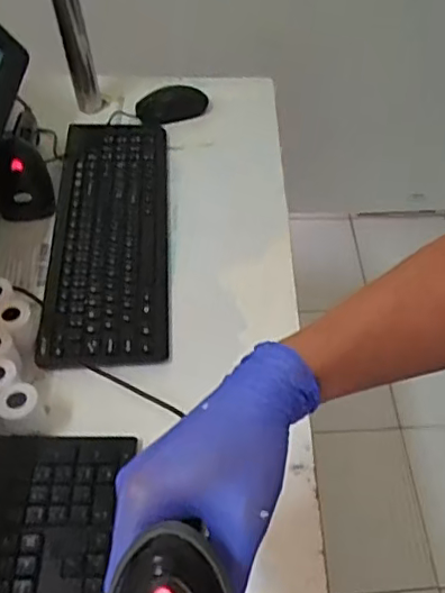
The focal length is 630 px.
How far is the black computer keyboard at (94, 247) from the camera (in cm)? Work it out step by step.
Edge pixels: (102, 124), (102, 366)
Real size ~ 29.9 cm
Size in the image = 366 - 124 = 242 px
Depth = focal length * real size / size in the image = 630 * 29.9 / 242 = 77.8 cm
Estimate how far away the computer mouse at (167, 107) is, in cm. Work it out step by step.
Edge pixels: (134, 111), (208, 97)
Real size ~ 11.4 cm
Size in the image = sqrt((208 - 134)**2 + (111 - 97)**2) = 75 px
Depth = focal length * real size / size in the image = 630 * 11.4 / 75 = 95.8 cm
